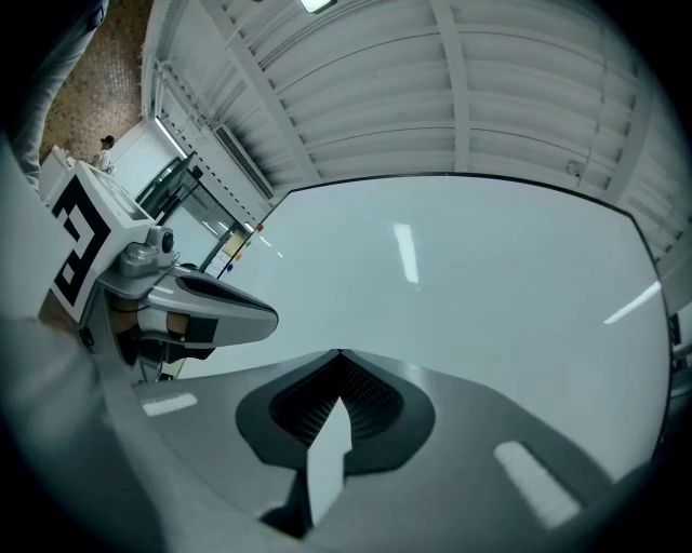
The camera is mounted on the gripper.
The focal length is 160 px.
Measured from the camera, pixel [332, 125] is 127.7 centimeters away.
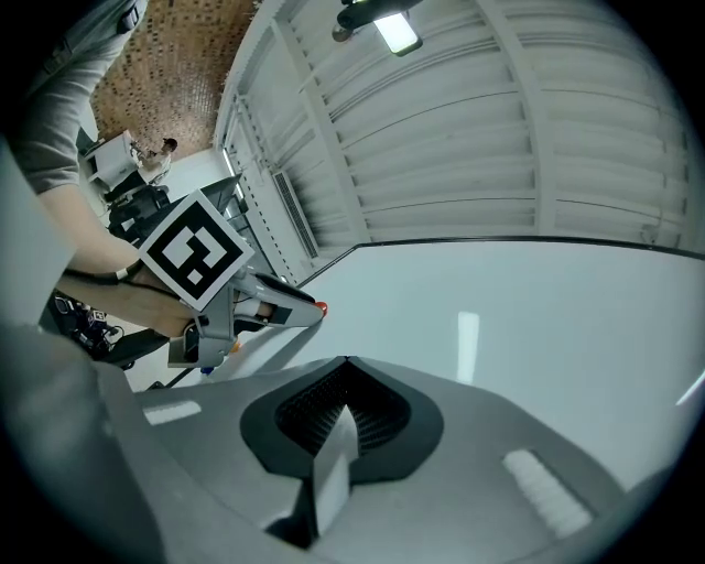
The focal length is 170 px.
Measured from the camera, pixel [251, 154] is 215.8 centimeters away.
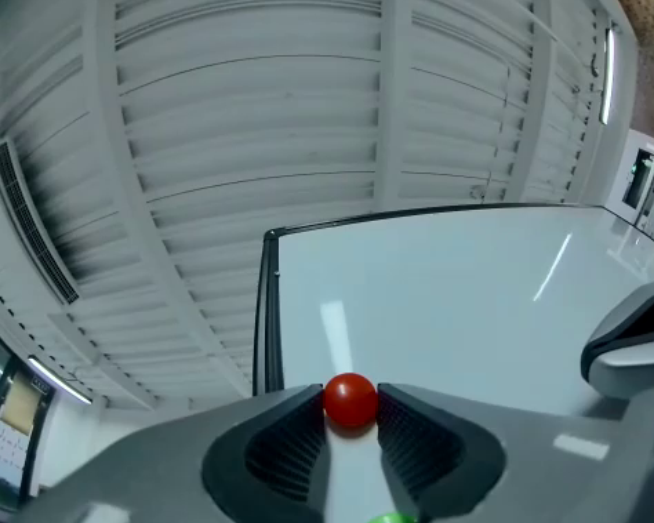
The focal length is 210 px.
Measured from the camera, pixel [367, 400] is 8.9 centimeters away.
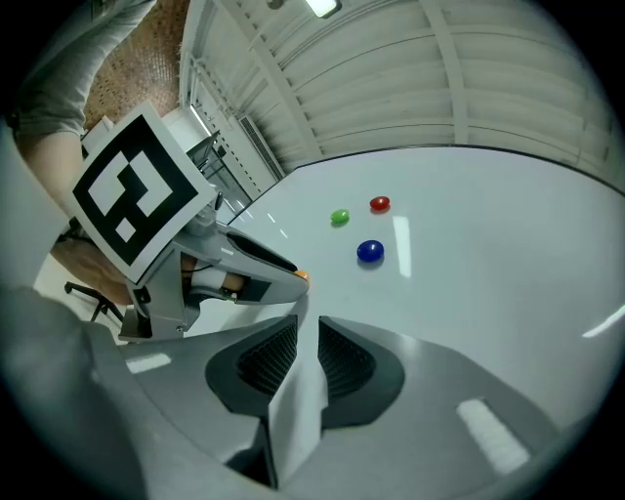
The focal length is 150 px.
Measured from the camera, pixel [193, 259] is 8.0 centimeters away.
